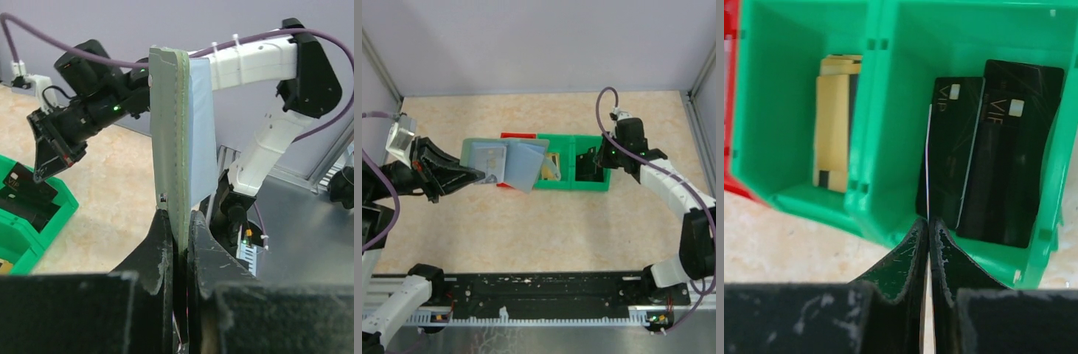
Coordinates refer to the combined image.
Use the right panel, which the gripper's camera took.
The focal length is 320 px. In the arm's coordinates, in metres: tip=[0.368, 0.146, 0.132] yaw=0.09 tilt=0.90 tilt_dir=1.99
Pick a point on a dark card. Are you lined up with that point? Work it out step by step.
Dark card: pixel (949, 163)
Going straight down, the gripper lands at: (976, 204)
Gap right in the image ~ -0.020 m
Gap up in the image ~ 0.030 m
Image right, in the arm's axes = (cos(yaw), sin(yaw)) = (cos(0.09), sin(0.09)) = (0.996, 0.090)
Image up, in the arm's axes = (-sin(yaw), cos(yaw)) = (-0.090, 0.996)
Move = gap right * image right + gap up * image up = -0.020 * (0.996, 0.090) + 0.030 * (-0.090, 0.996) = (-0.023, 0.028) m
Goal = tip + move = (0.368, 0.146) + (-0.023, 0.028) = (0.345, 0.174) m
Length of the move = sqrt((-0.023)**2 + 0.028**2) = 0.036 m
Lined up (within 0.02 m)? 0.036 >= 0.02, so no
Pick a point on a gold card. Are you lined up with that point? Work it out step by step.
Gold card: pixel (833, 125)
Going straight down, the gripper lands at: (976, 204)
Gap right in the image ~ -0.134 m
Gap up in the image ~ 0.063 m
Image right, in the arm's axes = (cos(yaw), sin(yaw)) = (cos(0.09), sin(0.09)) = (0.996, 0.090)
Image up, in the arm's axes = (-sin(yaw), cos(yaw)) = (-0.090, 0.996)
Move = gap right * image right + gap up * image up = -0.134 * (0.996, 0.090) + 0.063 * (-0.090, 0.996) = (-0.139, 0.051) m
Goal = tip + move = (0.368, 0.146) + (-0.139, 0.051) = (0.229, 0.197) m
Length of the move = sqrt((-0.139)**2 + 0.051**2) = 0.148 m
Lined up (within 0.02 m)? 0.148 >= 0.02, so no
